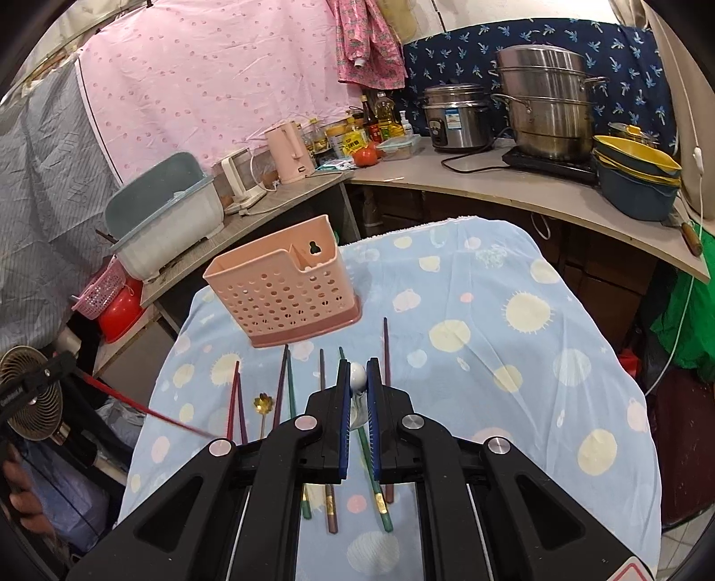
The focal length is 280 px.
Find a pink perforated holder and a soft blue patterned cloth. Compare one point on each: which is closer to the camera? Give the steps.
Pink perforated holder: at (286, 291), depth ≈ 35.9 cm
Soft blue patterned cloth: at (495, 347), depth ≈ 29.4 cm
Comparison: 29.4 < 35.9
Closer: soft blue patterned cloth
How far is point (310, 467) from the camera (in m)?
0.061
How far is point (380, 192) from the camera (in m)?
1.020
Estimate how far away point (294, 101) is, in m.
1.001
